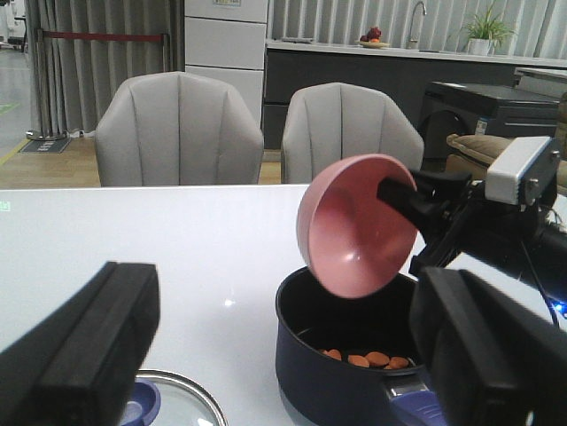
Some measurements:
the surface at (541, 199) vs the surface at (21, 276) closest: the surface at (541, 199)
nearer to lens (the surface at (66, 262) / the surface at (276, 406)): the surface at (276, 406)
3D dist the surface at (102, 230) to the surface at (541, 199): 63.1 cm
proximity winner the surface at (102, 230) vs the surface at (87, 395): the surface at (87, 395)
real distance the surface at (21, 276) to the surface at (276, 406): 39.0 cm
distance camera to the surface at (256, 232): 75.2 cm
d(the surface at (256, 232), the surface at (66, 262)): 29.4 cm
